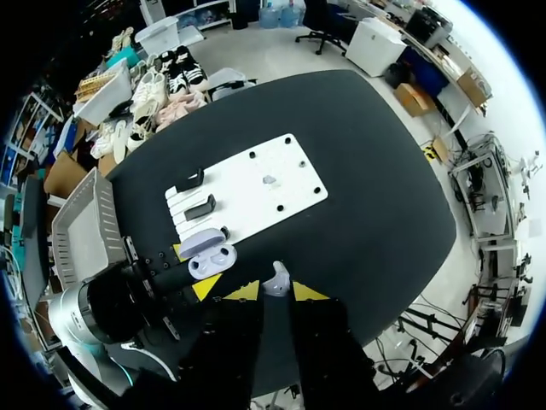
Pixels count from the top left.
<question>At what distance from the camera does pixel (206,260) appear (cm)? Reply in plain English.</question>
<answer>In this image, the depth of pixel (206,260) is roughly 15.7 cm.</answer>
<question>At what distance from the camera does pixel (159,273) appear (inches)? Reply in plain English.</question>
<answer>The distance between the lens and pixel (159,273) is 6.1 in.</answer>
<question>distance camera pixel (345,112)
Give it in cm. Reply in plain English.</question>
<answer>The estimated depth of pixel (345,112) from the camera is 39.2 cm.</answer>
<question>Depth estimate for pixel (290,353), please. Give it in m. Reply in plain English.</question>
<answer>The camera is separated from pixel (290,353) by 0.297 m.</answer>
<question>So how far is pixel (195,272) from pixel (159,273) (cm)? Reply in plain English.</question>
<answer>The segment joining pixel (195,272) and pixel (159,273) has a length of 4.8 cm.</answer>
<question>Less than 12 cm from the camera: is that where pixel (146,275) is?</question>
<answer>no</answer>
